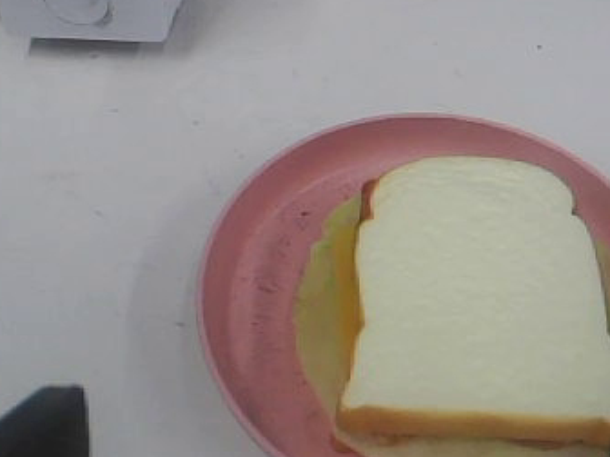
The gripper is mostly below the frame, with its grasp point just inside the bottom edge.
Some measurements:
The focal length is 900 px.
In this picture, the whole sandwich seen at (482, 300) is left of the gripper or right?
Right
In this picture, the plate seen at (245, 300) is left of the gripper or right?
Left
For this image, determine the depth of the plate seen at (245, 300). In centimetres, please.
41.6 cm
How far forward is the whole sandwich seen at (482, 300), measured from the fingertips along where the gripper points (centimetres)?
22.4 cm
